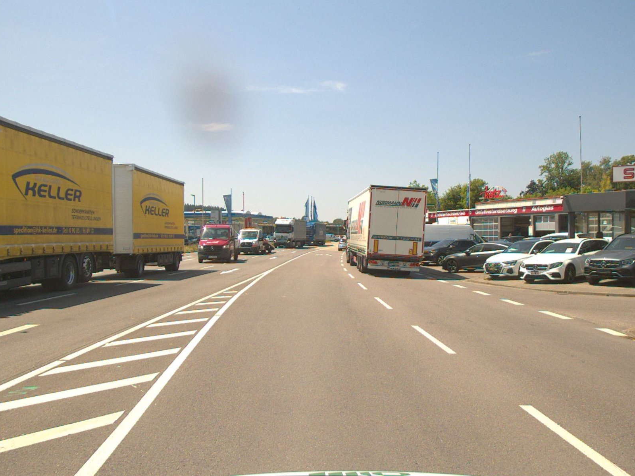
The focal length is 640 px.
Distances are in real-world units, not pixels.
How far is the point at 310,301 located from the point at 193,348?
7471mm

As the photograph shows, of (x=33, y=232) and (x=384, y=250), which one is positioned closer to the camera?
(x=33, y=232)

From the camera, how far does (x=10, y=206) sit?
14.7 metres

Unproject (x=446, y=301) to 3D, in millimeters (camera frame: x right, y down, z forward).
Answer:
(3468, 1632, 17245)

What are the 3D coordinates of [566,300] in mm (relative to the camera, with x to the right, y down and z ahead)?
(6878, 1657, 17621)

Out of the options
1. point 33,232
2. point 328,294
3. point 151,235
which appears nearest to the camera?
point 33,232

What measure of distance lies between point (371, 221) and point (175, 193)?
897 centimetres

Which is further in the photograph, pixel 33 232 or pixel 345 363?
pixel 33 232

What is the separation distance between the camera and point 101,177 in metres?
20.4

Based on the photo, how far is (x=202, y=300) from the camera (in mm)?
16037

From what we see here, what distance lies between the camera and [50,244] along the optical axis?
16.7m

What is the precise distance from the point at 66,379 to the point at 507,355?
576cm

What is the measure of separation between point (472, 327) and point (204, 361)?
584 centimetres

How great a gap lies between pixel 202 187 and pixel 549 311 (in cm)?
6156

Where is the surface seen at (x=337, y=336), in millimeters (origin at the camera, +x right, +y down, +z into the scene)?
(336, 1550, 10614)

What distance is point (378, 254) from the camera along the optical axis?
28209mm

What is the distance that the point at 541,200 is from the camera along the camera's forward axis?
73.7 meters

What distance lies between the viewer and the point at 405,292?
20258 millimetres

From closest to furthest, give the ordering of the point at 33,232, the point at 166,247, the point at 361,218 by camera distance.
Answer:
the point at 33,232 → the point at 166,247 → the point at 361,218

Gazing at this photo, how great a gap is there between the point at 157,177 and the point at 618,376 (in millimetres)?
21656

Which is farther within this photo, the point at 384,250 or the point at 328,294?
the point at 384,250

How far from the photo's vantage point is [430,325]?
1244 cm

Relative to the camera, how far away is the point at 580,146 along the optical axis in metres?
58.9
